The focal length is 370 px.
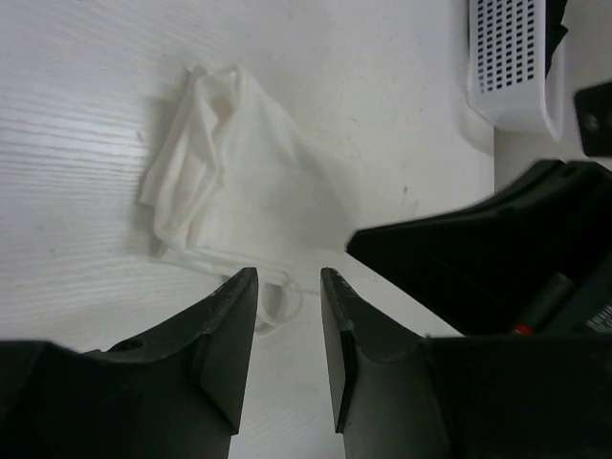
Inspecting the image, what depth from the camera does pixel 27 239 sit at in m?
0.15

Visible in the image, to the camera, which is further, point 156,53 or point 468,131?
point 468,131

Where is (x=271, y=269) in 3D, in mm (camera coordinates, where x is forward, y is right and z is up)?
(260, -19, -24)

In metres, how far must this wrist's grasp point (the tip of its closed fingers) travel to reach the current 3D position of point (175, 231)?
0.09

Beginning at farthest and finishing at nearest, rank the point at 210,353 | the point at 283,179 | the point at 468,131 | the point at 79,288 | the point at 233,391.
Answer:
1. the point at 468,131
2. the point at 283,179
3. the point at 79,288
4. the point at 233,391
5. the point at 210,353

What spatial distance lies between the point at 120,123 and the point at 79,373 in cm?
16.9

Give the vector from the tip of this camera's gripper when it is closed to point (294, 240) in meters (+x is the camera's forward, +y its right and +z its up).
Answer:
(0.128, 0.001, 0.012)

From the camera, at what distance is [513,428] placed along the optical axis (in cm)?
2.9

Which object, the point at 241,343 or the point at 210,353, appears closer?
the point at 210,353

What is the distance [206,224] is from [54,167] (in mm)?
81

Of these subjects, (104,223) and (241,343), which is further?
(104,223)

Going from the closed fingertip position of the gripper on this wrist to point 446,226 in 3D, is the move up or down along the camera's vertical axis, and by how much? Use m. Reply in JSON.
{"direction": "up", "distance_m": 0.021}

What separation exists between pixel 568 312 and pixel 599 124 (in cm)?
10.7

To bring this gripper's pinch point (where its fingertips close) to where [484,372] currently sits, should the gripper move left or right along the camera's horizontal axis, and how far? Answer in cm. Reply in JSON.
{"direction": "right", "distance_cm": 2.1}

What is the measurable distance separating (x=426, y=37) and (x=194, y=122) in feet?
1.22

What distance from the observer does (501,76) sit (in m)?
0.53

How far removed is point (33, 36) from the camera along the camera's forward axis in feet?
0.51

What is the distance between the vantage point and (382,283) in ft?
1.25

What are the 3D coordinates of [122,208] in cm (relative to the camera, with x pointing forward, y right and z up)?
(18.3, -8.7, 1.3)

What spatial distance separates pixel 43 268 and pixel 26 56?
0.09 metres

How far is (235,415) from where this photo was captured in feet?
0.36

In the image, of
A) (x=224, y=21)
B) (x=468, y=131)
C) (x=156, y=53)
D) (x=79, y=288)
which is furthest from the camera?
(x=468, y=131)

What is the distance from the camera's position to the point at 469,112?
58.3 centimetres

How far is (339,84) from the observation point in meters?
0.32

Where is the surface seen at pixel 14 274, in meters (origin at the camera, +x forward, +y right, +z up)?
(0.150, -0.116, -0.016)

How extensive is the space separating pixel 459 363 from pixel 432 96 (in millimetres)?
503

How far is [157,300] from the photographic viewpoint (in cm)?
19.7
